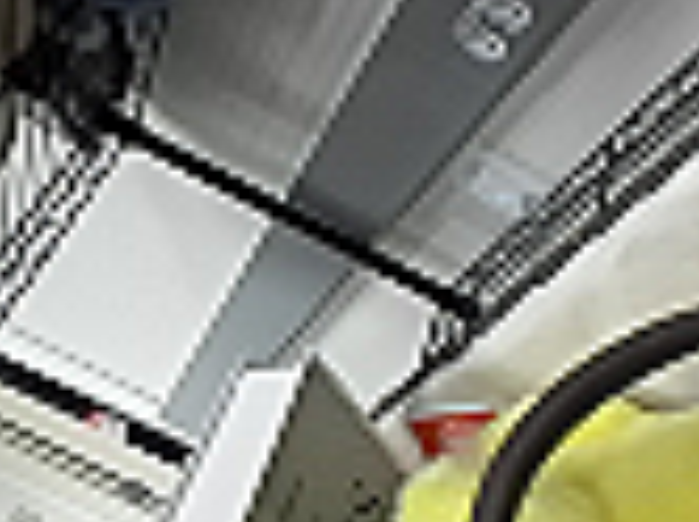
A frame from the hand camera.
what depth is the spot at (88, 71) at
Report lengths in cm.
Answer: 66.8
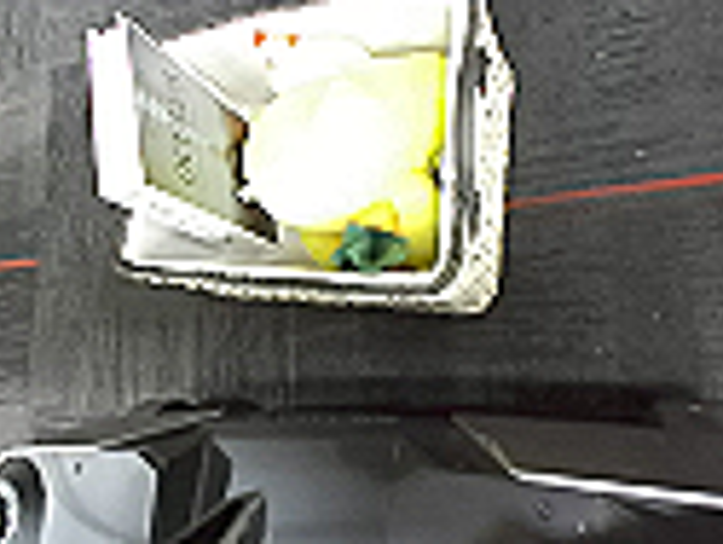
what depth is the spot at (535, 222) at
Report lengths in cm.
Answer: 54.9
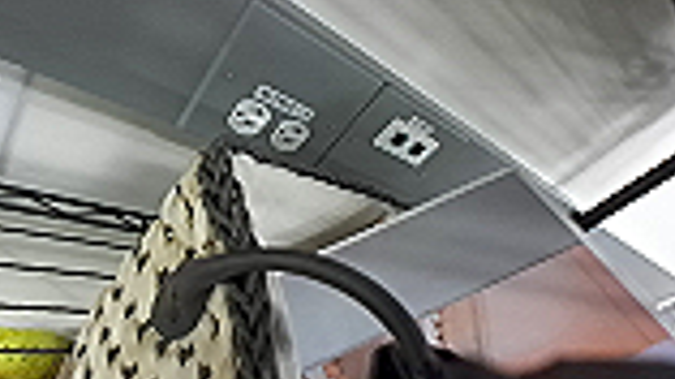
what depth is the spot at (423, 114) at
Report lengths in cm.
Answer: 37.1
